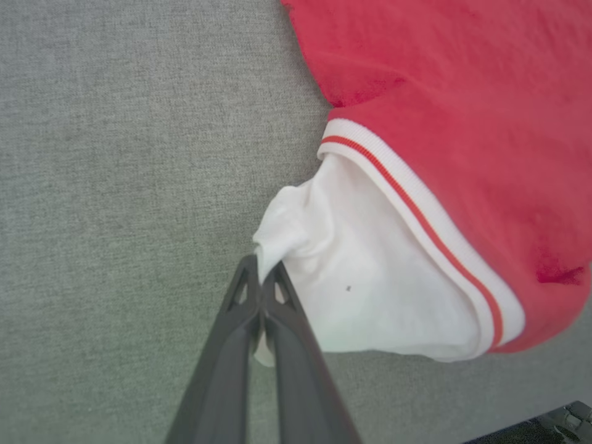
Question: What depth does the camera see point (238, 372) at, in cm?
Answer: Somewhere near 6.3 cm.

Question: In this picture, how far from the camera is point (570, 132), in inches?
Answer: The depth is 6.6 in.

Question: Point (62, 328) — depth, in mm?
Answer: It's about 113 mm away.

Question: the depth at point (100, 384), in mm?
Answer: Somewhere near 115 mm.

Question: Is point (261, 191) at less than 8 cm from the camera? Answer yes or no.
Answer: no

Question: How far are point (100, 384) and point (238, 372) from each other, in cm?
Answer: Estimated: 9.1 cm.

